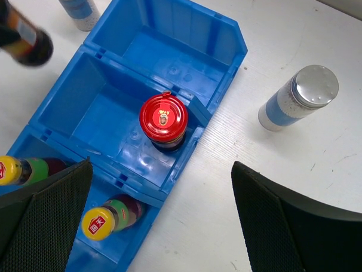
Q: To get my fingers lined up with the yellow-capped bottle at [3, 169], which way and how far do I move sideways? Reply in plain English.
A: Best guess: 17.9 cm left.
Q: How far forward is the yellow-capped bottle at [3, 169], measured from the fingertips along where the gripper points? Reply in plain English.
A: 5.2 cm forward.
